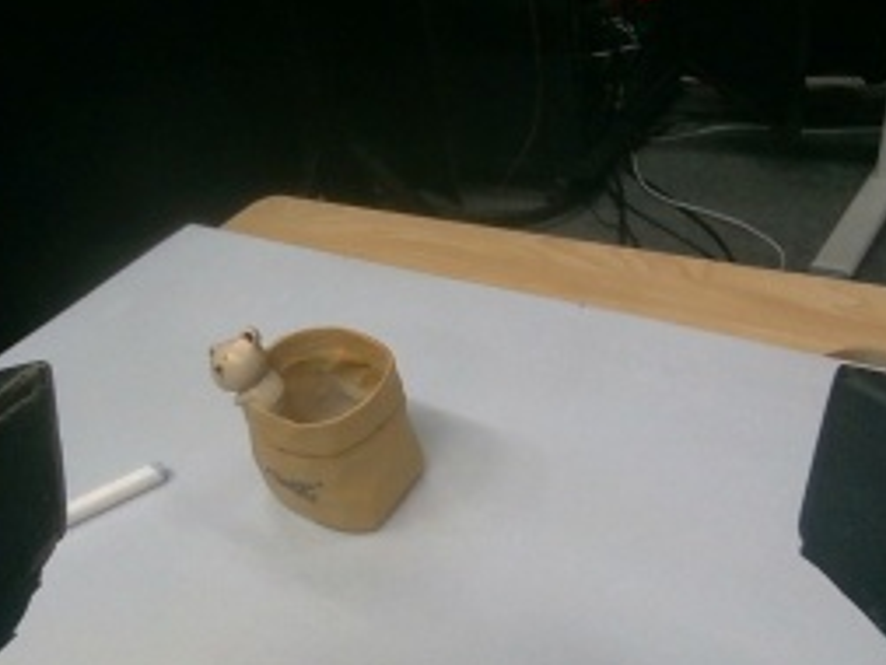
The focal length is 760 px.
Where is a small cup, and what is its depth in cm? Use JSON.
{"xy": [330, 432], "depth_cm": 33.2}
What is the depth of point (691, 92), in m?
2.066
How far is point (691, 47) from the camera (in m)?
1.886
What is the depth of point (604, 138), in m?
1.779
